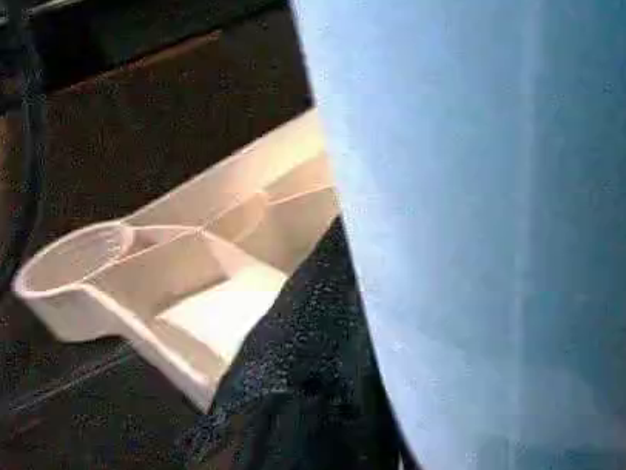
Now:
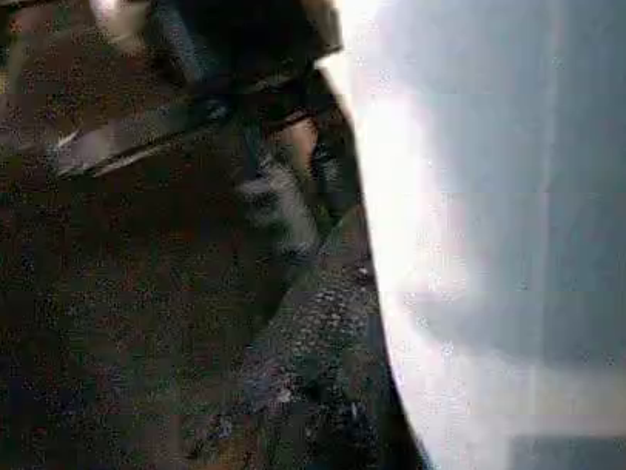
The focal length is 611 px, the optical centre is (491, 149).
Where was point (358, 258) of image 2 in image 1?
on the gripper
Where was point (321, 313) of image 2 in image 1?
on the gripper
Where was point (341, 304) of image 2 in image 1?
on the gripper
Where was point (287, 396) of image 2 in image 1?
on the gripper
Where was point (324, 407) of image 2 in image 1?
on the gripper
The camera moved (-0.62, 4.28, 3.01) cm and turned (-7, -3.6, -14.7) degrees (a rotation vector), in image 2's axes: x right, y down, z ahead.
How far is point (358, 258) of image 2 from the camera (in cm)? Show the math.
Same point in image 1: it moves with the camera, so can't triangulate
Estimated depth ≈ 7.7 cm
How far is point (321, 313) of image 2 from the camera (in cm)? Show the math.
Same point in image 1: it moves with the camera, so can't triangulate
Estimated depth ≈ 6.9 cm
